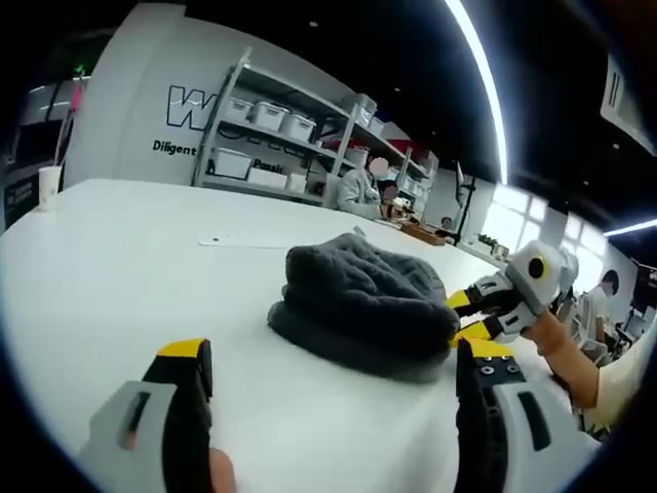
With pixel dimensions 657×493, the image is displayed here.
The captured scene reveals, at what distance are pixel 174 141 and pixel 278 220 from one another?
212.3 cm

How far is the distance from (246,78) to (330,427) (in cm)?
250.2

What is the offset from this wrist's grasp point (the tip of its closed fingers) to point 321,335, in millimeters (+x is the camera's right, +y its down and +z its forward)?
(-7, 21, 43)

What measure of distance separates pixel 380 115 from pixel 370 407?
14.285ft

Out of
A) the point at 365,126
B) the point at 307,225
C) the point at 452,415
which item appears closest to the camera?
the point at 452,415

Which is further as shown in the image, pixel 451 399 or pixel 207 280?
pixel 207 280

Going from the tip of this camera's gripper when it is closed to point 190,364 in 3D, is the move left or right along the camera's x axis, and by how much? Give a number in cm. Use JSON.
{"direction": "left", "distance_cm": 6.2}

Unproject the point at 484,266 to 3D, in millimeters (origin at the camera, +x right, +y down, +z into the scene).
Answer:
(931, 118, 1106)

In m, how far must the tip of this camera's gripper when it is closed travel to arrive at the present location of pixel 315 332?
0.049

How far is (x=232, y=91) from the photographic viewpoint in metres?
1.759

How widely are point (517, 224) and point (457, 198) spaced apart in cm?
393.7

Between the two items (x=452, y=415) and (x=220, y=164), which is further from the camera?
(x=220, y=164)

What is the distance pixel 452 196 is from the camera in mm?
4747

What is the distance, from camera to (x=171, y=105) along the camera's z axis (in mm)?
1402

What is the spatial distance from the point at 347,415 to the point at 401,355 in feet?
0.243

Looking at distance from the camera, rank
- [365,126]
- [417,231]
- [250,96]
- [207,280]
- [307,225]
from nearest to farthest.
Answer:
[207,280] < [307,225] < [417,231] < [250,96] < [365,126]

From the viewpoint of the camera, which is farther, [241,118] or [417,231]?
[241,118]

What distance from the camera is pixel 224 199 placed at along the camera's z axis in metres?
0.632

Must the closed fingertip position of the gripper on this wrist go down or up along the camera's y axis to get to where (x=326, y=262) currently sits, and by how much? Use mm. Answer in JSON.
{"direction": "up", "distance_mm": 39}

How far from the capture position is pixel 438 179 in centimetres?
500.1

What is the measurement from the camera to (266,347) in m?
0.153

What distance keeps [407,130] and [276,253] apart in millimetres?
4670

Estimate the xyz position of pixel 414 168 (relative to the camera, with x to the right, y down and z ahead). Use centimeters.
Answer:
(155.7, -150.9, 379.5)

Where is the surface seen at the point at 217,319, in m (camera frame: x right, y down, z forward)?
(-0.099, 0.062, 0.160)

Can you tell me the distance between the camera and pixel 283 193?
7.793 feet

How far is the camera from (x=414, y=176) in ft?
14.156

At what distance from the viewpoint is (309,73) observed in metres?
2.296
